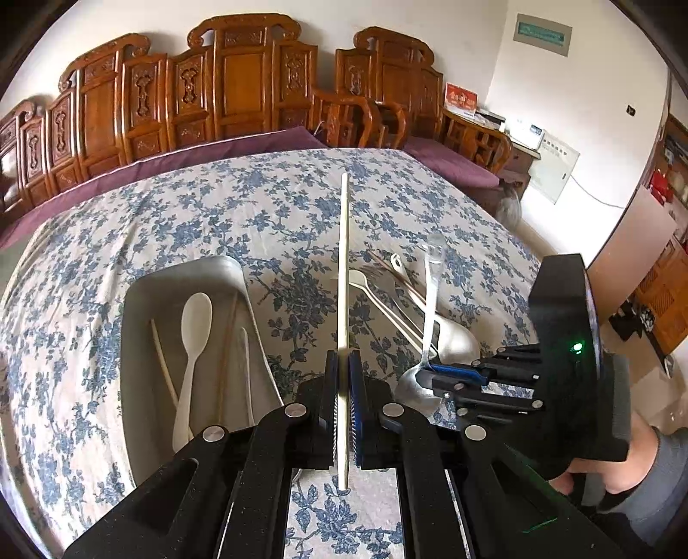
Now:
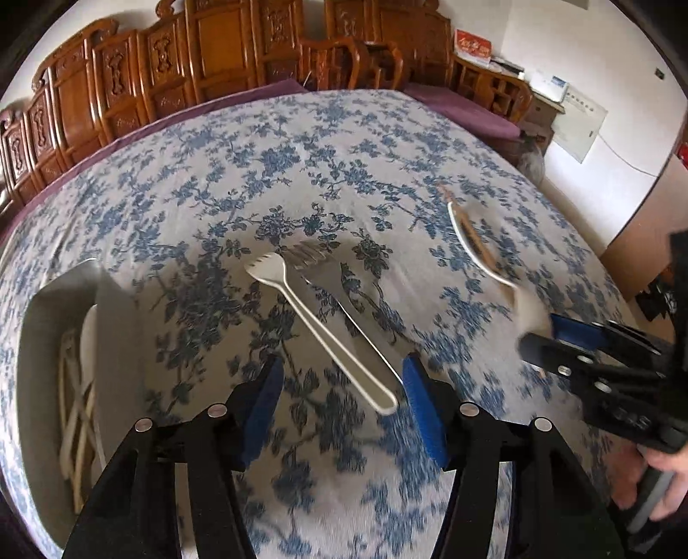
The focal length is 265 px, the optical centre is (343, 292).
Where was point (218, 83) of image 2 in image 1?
[237, 123]
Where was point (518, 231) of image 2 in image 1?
[495, 263]
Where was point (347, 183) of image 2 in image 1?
[382, 230]
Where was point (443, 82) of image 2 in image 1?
[432, 135]
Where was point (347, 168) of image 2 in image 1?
[380, 218]
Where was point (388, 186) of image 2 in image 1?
[409, 233]
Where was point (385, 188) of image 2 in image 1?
[407, 234]
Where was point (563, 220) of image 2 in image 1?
[530, 255]
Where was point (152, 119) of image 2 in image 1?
[172, 148]
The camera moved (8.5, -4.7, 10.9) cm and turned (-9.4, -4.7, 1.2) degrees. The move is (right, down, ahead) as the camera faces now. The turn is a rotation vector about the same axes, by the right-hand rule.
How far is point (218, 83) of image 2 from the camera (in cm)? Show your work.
Same point in image 1: (237, 123)
Lens distortion: too large to triangulate
Depth ≈ 73.2 cm
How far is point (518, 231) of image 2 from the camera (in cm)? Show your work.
Same point in image 1: (495, 263)
Lens distortion: too large to triangulate
Depth ≈ 24.4 cm
